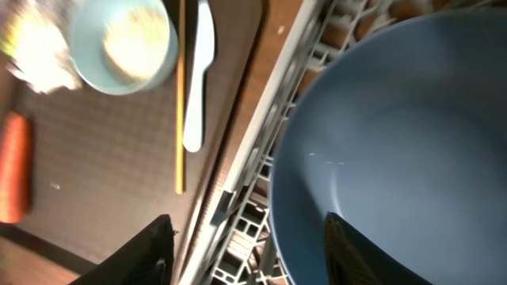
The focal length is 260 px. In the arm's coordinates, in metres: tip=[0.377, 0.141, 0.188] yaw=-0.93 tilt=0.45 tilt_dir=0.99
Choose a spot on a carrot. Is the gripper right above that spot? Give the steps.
Carrot: pixel (17, 143)
Spot straight below the gripper: (279, 172)
Offset right in the image: about -0.339 m
Offset up in the image: about 0.028 m
Image right, in the arm's axes = (cos(yaw), sin(yaw)) = (cos(-0.93), sin(-0.93)) = (0.598, -0.802)
Image up, in the arm's axes = (-sin(yaw), cos(yaw)) = (0.802, 0.598)
Move = offset right * image right + offset up * image up = -0.339 * (0.598, -0.802) + 0.028 * (0.802, 0.598) = (-0.180, 0.289) m
Goal = tip + move = (0.377, 0.141) + (-0.180, 0.289) = (0.197, 0.430) m
Distance to move = sqrt((-0.180)^2 + 0.289^2) = 0.340 m
Lined up (within 0.02 m)? 0.340 >= 0.02, so no
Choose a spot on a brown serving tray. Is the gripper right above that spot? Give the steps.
Brown serving tray: pixel (103, 169)
Spot straight below the gripper: (279, 172)
Offset right in the image: about -0.226 m
Offset up in the image: about -0.004 m
Image right, in the arm's axes = (cos(yaw), sin(yaw)) = (cos(-0.93), sin(-0.93)) = (0.598, -0.802)
Image up, in the arm's axes = (-sin(yaw), cos(yaw)) = (0.802, 0.598)
Move = offset right * image right + offset up * image up = -0.226 * (0.598, -0.802) + (-0.004) * (0.802, 0.598) = (-0.138, 0.179) m
Goal = tip + move = (0.377, 0.141) + (-0.138, 0.179) = (0.239, 0.320) m
Distance to move = sqrt((-0.138)^2 + 0.179^2) = 0.226 m
Lined up (within 0.02 m)? 0.226 >= 0.02, so no
